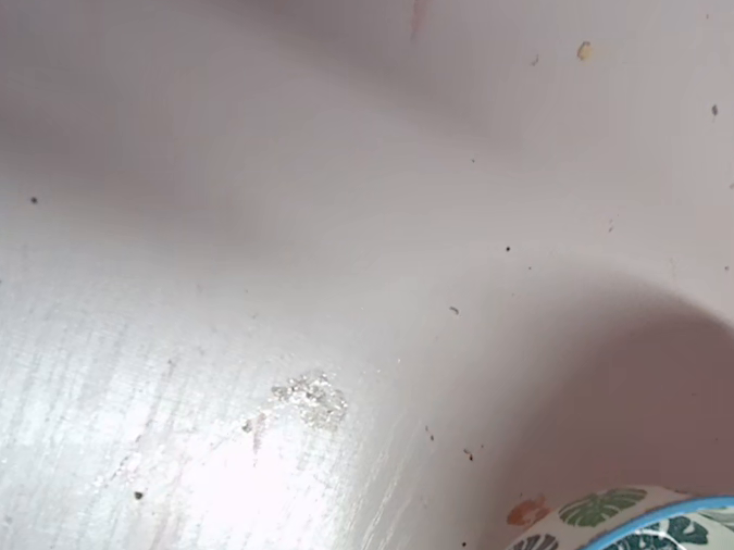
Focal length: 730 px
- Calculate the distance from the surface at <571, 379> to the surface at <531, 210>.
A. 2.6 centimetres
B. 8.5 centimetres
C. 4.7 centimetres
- C
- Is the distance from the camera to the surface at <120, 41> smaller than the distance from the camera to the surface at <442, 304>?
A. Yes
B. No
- A
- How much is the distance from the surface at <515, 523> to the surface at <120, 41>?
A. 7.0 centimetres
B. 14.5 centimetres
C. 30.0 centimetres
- B
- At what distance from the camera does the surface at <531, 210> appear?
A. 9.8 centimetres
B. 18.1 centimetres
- B
